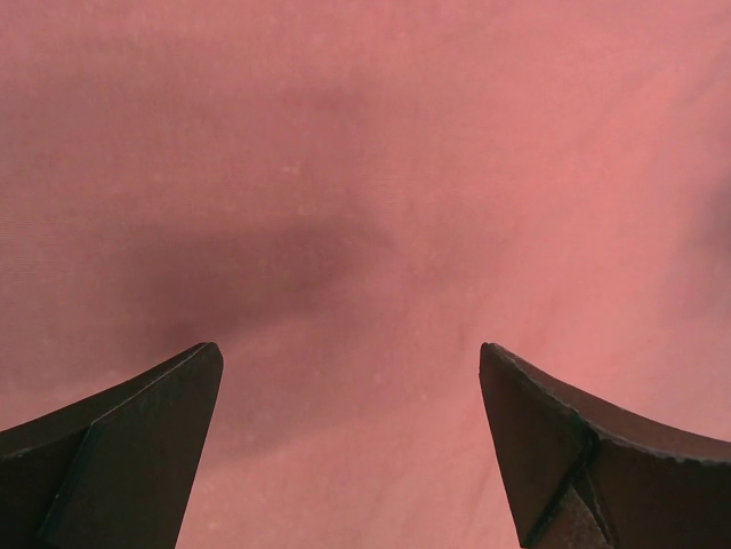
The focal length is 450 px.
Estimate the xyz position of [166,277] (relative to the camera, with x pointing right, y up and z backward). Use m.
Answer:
(-0.077, 0.000, -0.166)

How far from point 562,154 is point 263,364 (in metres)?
0.177

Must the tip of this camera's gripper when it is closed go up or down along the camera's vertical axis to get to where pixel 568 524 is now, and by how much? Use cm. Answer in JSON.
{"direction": "down", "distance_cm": 2.3}

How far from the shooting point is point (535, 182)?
0.726 ft

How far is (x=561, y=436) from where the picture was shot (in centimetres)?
8.7

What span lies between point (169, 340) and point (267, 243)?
54 mm

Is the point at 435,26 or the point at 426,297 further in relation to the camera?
the point at 426,297

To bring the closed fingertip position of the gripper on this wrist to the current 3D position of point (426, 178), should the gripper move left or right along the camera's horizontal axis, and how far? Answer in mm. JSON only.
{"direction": "right", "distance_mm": 32}

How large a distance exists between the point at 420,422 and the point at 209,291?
13.2 cm

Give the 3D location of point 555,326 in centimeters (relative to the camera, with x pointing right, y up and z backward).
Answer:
(10.7, -2.8, -25.9)

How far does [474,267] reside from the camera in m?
0.222

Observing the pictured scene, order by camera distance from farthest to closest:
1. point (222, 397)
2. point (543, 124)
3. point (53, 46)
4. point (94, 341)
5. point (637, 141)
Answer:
point (637, 141) > point (543, 124) > point (222, 397) > point (94, 341) > point (53, 46)

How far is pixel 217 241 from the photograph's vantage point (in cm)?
17.0

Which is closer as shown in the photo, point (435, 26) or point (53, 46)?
point (53, 46)

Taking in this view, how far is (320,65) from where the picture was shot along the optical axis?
0.542 ft

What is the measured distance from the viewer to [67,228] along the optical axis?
5.86 inches

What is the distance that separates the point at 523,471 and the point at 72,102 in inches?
6.70

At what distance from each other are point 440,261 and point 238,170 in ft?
0.329

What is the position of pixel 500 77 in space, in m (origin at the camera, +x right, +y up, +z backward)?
(0.057, 0.089, -0.196)

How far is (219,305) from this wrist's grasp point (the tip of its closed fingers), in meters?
0.062

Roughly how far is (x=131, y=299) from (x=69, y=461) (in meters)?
0.101

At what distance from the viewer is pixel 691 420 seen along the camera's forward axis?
356mm

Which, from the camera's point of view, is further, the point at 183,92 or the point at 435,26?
the point at 435,26

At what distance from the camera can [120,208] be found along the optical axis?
153mm

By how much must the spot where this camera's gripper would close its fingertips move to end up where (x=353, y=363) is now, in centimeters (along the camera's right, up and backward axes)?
(-0.1, -1.6, -6.2)

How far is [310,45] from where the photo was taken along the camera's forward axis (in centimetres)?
16.2

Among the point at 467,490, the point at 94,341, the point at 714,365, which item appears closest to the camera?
the point at 94,341
